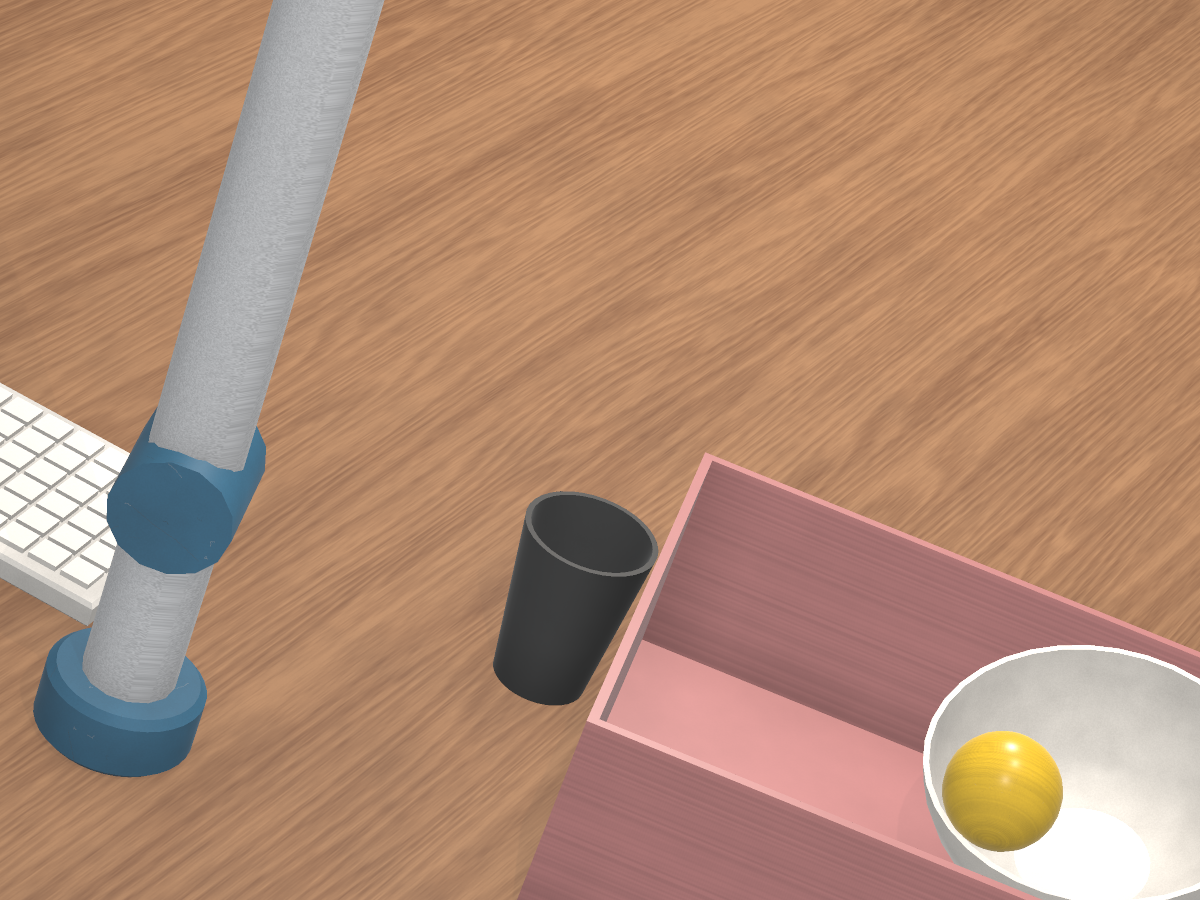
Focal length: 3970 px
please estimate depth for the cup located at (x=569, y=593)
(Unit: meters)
Maybe 1.96 m.
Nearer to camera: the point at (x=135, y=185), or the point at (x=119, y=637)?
The point at (x=119, y=637).
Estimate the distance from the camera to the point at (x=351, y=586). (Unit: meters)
The depth is 2.04 m.
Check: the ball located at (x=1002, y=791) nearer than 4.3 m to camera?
Yes
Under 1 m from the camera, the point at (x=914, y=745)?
No
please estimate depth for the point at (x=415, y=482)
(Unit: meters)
Close to 2.14 m.
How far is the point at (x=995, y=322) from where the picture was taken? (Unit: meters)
Roughly 2.49 m from the viewpoint.
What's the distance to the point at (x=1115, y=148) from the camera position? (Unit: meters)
The point at (x=1115, y=148) sits about 2.75 m away.
